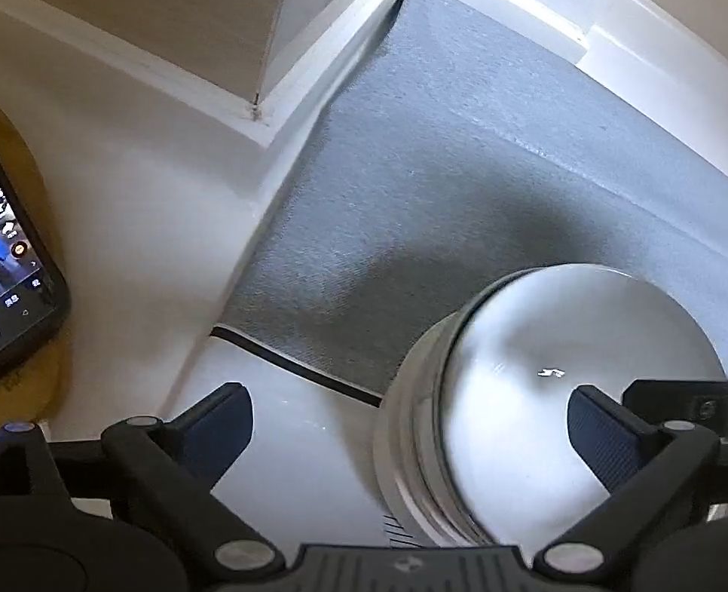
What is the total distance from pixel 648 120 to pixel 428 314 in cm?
31.3

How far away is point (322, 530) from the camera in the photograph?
24.7cm

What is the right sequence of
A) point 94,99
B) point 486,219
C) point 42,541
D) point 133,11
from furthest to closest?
point 486,219 → point 94,99 → point 133,11 → point 42,541

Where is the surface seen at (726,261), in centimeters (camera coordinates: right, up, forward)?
(31.3, 2.6, 41.1)

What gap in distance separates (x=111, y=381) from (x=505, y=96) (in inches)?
13.12

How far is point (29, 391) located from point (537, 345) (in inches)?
8.48

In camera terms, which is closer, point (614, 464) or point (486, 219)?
point (614, 464)

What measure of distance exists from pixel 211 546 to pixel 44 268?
213 millimetres

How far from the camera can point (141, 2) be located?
22.6cm

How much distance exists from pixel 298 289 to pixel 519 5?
31.0 cm

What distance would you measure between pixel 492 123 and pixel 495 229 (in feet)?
0.30

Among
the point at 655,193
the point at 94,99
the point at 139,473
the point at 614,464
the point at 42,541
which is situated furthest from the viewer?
the point at 655,193

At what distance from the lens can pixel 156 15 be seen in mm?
229

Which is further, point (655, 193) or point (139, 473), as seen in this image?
point (655, 193)

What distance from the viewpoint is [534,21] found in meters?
0.41

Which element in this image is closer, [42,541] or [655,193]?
[42,541]

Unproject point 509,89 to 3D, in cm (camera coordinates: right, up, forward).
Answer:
(11.0, 15.9, 40.0)

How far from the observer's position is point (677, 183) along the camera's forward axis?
1.404 feet

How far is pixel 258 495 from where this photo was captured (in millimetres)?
245

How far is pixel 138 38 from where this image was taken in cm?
24.7

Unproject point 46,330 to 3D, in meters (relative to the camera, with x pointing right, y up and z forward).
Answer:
(-0.143, -0.017, 0.223)

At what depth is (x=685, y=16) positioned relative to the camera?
18.84 inches

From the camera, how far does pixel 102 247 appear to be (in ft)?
0.88
